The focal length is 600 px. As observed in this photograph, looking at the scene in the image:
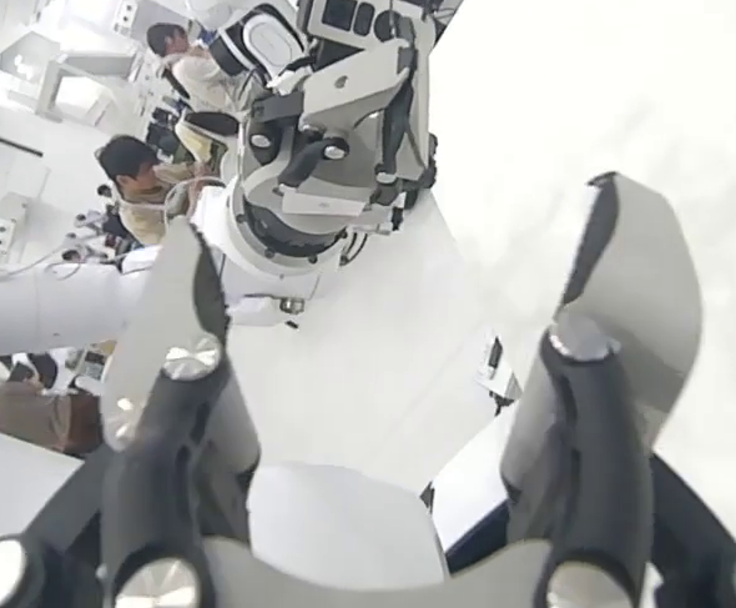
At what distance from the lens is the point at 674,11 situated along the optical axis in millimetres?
326

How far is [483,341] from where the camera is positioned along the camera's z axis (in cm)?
157.4

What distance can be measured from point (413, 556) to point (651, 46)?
44.2 cm

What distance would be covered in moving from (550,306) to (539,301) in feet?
0.04

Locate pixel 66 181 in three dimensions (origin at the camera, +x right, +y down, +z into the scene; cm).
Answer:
(-277.3, -118.9, 531.6)

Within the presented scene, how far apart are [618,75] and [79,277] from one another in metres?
0.60

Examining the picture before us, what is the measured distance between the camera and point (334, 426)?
7.569 ft

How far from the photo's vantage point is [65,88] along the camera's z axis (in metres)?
5.12

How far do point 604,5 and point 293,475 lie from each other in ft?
1.50

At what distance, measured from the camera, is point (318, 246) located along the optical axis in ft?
1.06

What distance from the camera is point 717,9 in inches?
11.68

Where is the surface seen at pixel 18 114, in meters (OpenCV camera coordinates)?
(-3.150, -1.764, 5.090)

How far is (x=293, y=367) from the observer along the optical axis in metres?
2.89

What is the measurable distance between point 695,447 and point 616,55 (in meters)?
0.26

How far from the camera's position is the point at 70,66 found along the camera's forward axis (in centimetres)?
509.3

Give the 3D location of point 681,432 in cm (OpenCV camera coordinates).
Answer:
(14.6, 5.6, 26.2)

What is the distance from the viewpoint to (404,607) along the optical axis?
6.3 cm

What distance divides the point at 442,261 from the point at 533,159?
1460 mm
